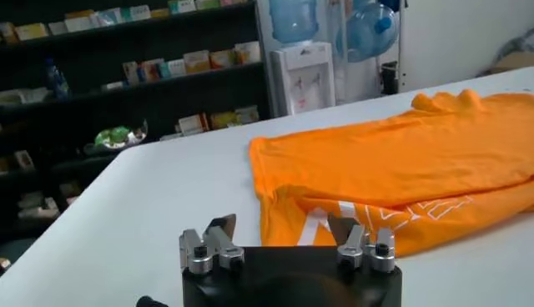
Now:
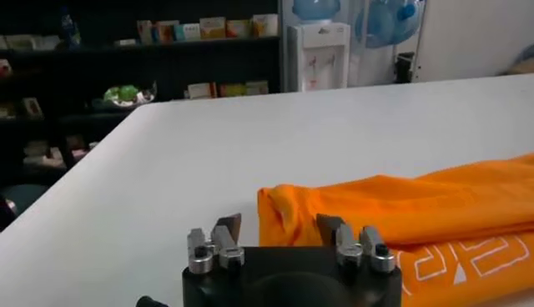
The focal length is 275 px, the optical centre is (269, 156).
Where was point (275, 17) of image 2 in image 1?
[256, 44]
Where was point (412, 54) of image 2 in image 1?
[395, 63]
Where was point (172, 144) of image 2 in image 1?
[158, 188]
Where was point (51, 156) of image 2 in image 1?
[46, 207]
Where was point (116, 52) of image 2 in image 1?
[103, 96]
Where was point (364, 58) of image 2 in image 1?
[348, 73]
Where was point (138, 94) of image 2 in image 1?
[130, 134]
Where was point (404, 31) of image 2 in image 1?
[383, 42]
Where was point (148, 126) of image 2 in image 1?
[134, 170]
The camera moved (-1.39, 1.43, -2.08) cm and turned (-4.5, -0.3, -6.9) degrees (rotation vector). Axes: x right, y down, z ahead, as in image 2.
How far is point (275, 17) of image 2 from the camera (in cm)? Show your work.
Match in image 1: (256, 44)
Lens distortion: small
Without the rotation = (256, 44) rotated by (4.5, 0.3, 6.9) degrees = (272, 17)
Parallax in x = 272 − 275 = -3 px, too small to triangulate
Depth by eye ≈ 152.5 cm
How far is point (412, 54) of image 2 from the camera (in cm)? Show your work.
Match in image 1: (395, 63)
Lens distortion: small
Without the rotation = (395, 63) rotated by (4.5, 0.3, 6.9) degrees = (412, 55)
Parallax in y = 55 − 54 = 1 px, too small to triangulate
Depth by eye ≈ 183.0 cm
